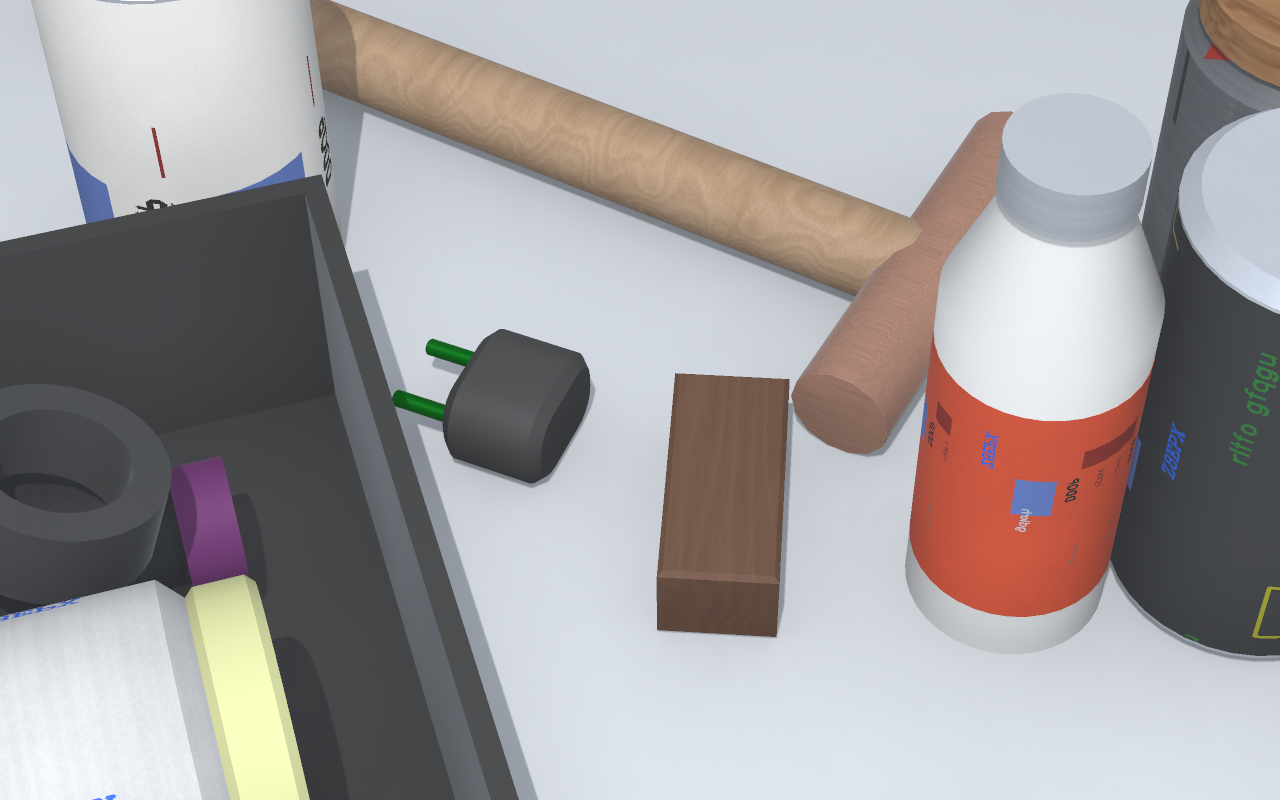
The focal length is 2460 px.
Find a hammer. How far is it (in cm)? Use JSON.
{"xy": [700, 202], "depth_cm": 65.8}
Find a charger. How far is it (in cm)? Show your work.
Position in the image: (508, 403)
Endpoints: (469, 462), (513, 332)
Apparent size = √((513 - 469)² + (462 - 332)²) = 137 px
Physical size ≈ 3.5 cm
Depth = focal length · physical size / apparent size = 2460 · 3.5 / 137 = 62.8 cm
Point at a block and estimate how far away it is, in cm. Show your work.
Position in the image: (723, 506)
Endpoints: (664, 501), (782, 508)
Apparent size = √((782 - 664)² + (508 - 501)²) = 118 px
Physical size ≈ 2.8 cm
Depth = focal length · physical size / apparent size = 2460 · 2.8 / 118 = 58.4 cm
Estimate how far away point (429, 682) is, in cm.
55.1
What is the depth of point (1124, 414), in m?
0.528
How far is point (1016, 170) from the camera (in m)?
0.488
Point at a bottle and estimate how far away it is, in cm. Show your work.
Position in the image: (1037, 382)
Endpoints: (930, 357), (1147, 388)
Apparent size = √((1147 - 930)² + (388 - 357)²) = 219 px
Physical size ≈ 4.7 cm
Depth = focal length · physical size / apparent size = 2460 · 4.7 / 219 = 52.8 cm
